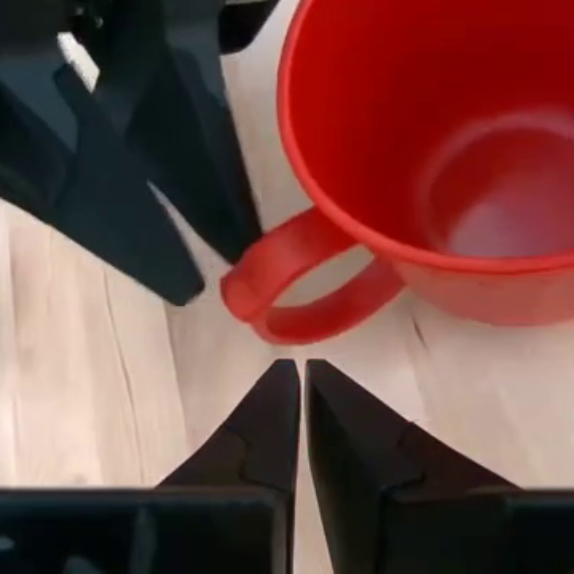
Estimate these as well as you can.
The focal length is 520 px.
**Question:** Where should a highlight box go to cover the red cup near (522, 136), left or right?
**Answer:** right

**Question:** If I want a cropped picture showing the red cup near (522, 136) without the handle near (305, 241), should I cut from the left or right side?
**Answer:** left

